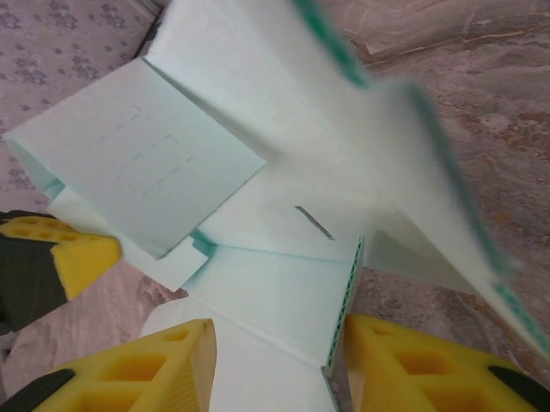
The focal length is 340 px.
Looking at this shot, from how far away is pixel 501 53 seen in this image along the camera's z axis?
22.9 centimetres

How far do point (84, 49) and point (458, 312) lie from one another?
707mm

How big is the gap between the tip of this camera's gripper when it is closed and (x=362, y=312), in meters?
0.15

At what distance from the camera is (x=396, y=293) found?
0.704 ft

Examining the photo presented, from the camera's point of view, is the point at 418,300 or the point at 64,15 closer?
the point at 418,300

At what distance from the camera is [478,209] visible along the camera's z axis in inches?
7.98

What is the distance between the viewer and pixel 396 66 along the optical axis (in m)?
0.28

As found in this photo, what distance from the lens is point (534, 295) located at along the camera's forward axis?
17.1 cm

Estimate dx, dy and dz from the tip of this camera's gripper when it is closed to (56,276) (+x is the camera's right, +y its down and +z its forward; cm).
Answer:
(-12.6, 0.5, 9.6)

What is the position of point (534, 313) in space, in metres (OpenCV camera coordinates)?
(0.131, 0.054, 0.168)

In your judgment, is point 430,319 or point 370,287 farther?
point 370,287

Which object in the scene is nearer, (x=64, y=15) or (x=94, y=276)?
(x=94, y=276)

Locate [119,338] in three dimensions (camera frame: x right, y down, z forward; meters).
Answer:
(-0.183, 0.155, 0.391)

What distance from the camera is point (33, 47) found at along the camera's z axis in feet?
1.82

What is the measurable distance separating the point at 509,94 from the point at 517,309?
0.445 ft

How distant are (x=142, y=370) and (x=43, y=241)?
0.15 m

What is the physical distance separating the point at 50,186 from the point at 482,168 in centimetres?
25.8

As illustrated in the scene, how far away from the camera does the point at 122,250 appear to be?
0.716ft

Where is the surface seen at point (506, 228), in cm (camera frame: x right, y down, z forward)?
(13.1, 1.3, 19.0)

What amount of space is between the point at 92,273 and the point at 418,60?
0.939 ft

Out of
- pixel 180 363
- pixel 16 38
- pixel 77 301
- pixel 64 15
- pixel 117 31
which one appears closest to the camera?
pixel 180 363

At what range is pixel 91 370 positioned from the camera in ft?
0.21

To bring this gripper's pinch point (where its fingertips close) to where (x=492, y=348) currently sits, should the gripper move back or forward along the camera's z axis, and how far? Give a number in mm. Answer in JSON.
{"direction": "forward", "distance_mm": 80}

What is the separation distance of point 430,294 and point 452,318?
0.02 m

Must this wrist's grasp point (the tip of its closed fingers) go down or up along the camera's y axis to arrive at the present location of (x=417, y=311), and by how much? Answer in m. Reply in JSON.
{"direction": "down", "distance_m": 0.028}

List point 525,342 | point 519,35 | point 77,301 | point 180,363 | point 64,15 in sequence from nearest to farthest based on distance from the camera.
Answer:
1. point 180,363
2. point 525,342
3. point 519,35
4. point 77,301
5. point 64,15

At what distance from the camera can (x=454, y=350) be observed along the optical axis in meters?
0.07
